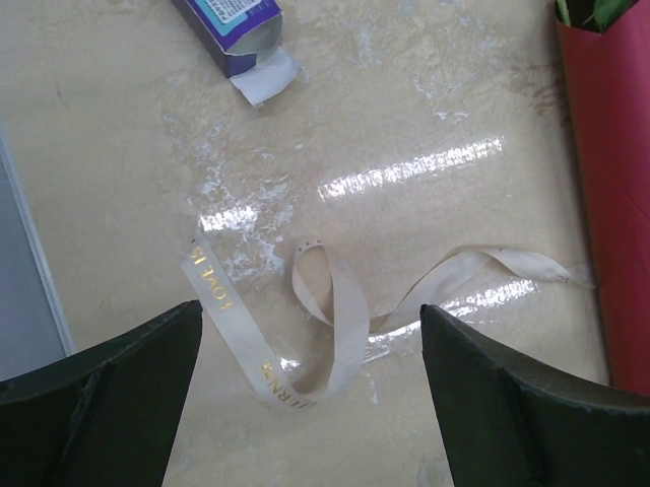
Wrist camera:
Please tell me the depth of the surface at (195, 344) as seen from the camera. Approx. 5.5 inches
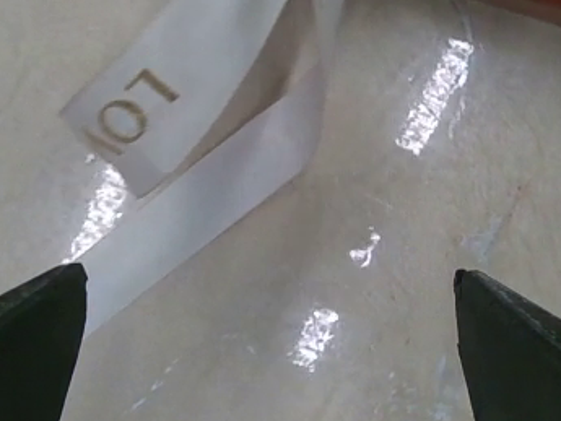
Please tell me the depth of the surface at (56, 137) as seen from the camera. Approx. 8.9 inches
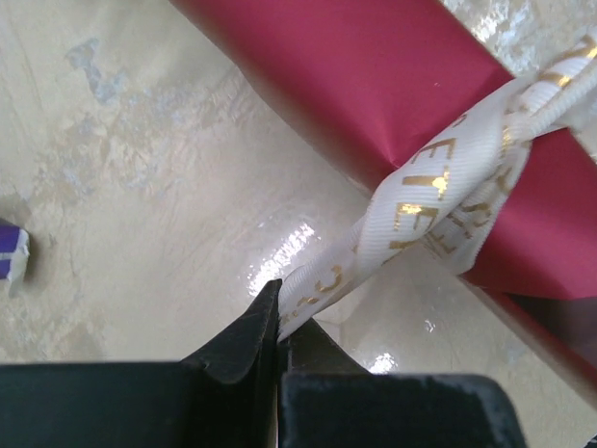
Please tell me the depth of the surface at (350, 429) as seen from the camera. Approx. 1.2 inches
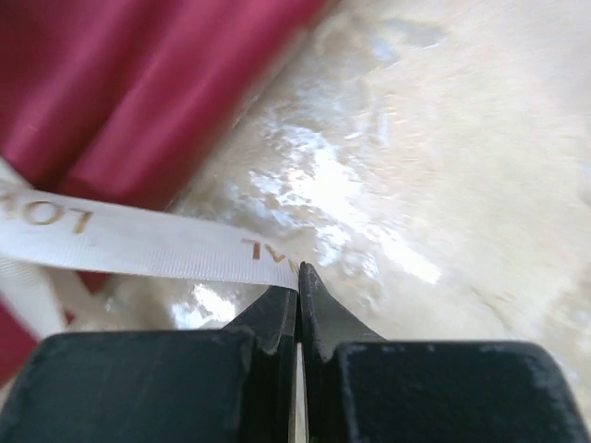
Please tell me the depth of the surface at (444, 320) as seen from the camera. Approx. 7.5 inches
